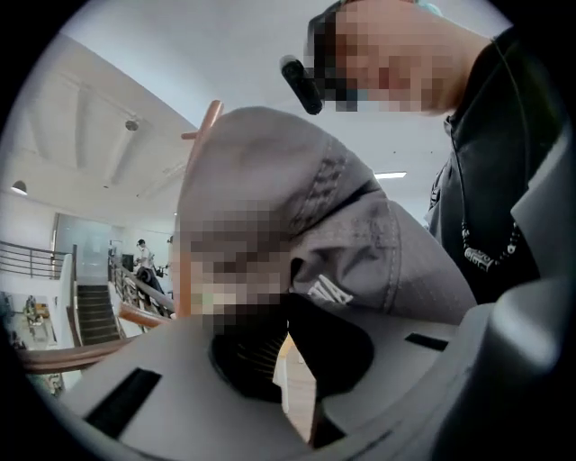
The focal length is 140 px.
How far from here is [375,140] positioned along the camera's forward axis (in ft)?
7.529

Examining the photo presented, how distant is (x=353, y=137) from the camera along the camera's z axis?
2297 millimetres

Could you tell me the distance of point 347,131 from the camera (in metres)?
2.163

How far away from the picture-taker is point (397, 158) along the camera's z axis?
2658mm

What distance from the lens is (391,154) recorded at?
2.566m

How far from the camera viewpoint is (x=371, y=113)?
5.649 feet

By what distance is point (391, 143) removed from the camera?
227.0 cm

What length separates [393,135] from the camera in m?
2.063

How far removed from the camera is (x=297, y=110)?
1.746 m
